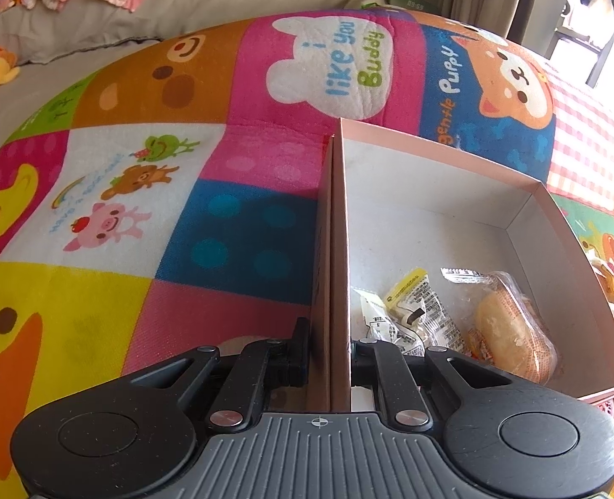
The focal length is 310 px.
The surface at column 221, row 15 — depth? 70 centimetres.
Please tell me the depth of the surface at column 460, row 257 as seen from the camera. 21 centimetres.
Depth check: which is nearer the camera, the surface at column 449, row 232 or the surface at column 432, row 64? The surface at column 449, row 232.
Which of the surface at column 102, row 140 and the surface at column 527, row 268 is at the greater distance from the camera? The surface at column 102, row 140.
